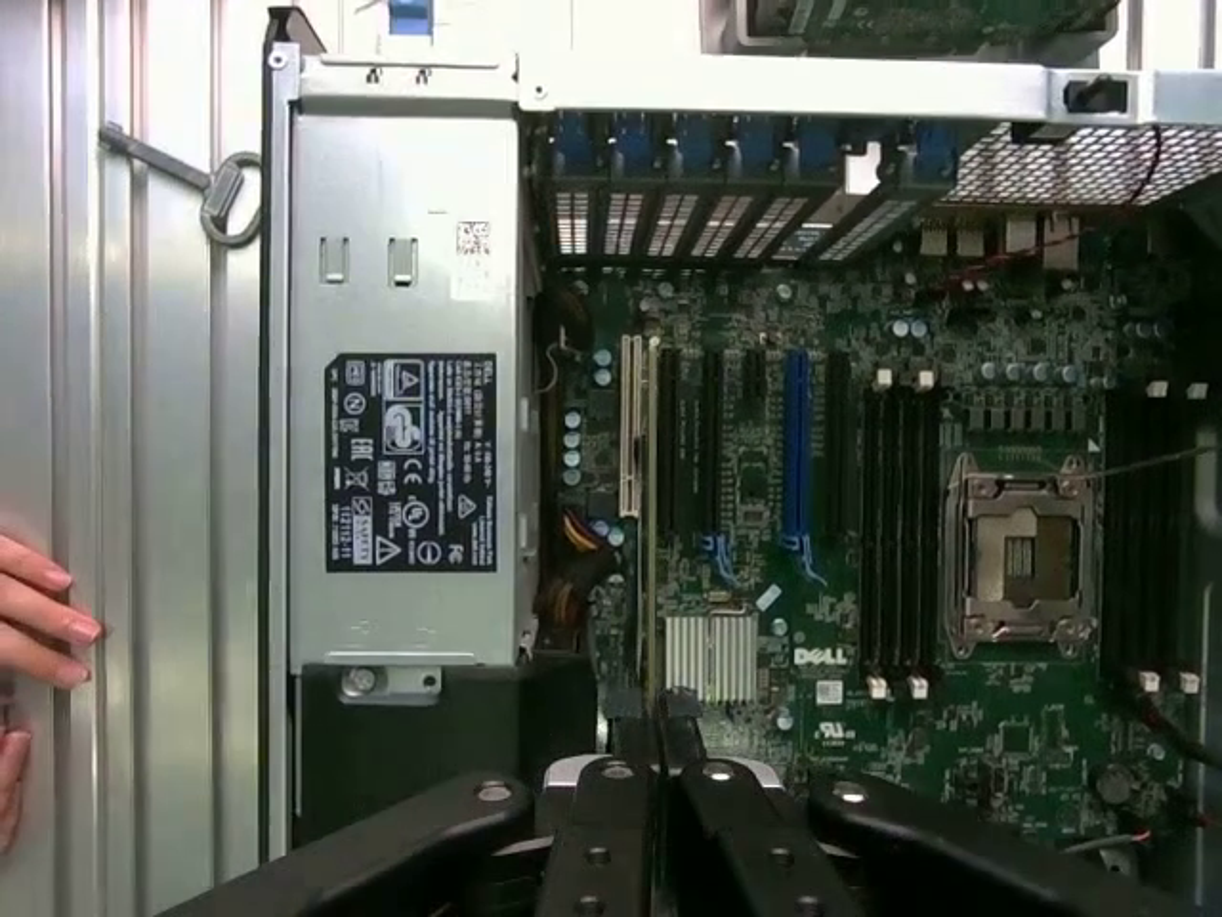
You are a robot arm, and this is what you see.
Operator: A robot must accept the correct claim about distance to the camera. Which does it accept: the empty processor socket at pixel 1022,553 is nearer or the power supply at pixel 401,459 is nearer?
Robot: the power supply is nearer
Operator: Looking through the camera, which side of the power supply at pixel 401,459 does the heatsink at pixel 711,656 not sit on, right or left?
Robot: left
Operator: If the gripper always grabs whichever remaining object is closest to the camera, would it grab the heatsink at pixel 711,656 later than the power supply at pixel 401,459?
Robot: yes
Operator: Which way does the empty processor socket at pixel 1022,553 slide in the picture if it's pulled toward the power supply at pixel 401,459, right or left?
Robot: left
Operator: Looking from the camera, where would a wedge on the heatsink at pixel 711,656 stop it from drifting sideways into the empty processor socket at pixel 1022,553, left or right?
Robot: right
